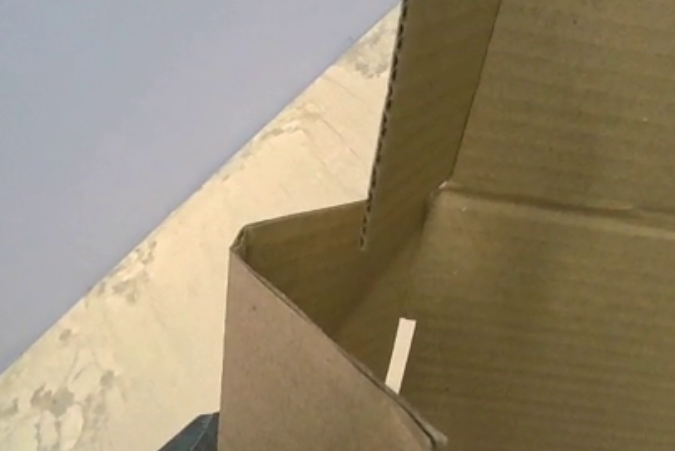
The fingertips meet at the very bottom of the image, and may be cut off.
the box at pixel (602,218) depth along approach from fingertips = 0.043 m
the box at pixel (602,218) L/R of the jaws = Right
